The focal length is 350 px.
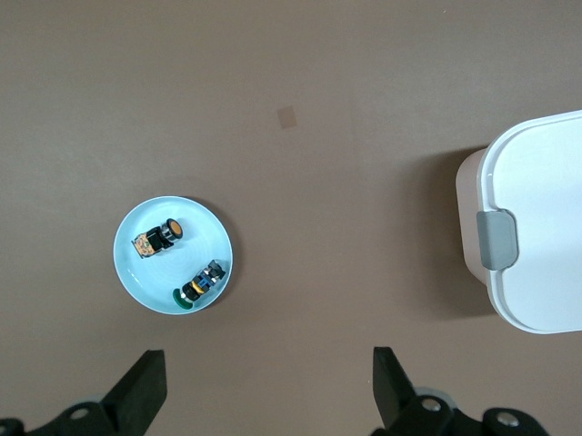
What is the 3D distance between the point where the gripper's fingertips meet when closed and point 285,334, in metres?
0.413

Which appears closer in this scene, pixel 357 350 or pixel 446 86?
pixel 446 86

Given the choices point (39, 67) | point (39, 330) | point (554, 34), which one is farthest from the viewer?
point (39, 330)

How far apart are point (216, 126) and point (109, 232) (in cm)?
24.1

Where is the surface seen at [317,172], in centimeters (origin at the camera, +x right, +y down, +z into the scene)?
(3.6, -7.4, 52.6)

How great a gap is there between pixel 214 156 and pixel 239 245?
0.463 ft

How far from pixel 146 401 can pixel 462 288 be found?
20.16 inches

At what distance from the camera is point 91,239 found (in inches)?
22.03

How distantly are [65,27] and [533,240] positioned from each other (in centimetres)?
68.6

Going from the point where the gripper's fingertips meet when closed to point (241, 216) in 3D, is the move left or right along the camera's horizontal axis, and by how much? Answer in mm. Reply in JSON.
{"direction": "left", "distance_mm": 70}

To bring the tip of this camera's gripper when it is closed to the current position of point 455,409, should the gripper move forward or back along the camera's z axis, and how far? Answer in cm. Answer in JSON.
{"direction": "back", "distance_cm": 6.1}

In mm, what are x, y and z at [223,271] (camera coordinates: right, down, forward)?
(-108, 75, 539)

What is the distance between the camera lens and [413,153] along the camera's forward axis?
0.515 m

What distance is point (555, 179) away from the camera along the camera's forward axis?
36.0 centimetres

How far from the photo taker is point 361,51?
0.501 metres

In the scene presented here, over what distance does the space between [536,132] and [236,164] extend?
14.81 inches

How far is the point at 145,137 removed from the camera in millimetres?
534

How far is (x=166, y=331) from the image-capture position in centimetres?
57.1

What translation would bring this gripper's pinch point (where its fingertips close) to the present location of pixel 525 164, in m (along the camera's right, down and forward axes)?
(0.249, -0.121, 0.196)

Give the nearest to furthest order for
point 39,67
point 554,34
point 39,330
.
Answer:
1. point 554,34
2. point 39,67
3. point 39,330

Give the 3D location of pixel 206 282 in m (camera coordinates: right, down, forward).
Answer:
(-0.128, 0.090, 0.520)

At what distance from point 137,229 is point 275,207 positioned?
0.719 ft

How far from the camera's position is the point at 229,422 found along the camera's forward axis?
0.585m

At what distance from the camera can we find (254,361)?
56.9 centimetres

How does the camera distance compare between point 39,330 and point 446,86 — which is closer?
point 446,86

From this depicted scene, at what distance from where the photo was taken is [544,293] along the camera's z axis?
0.374 metres

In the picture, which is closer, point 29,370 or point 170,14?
point 170,14
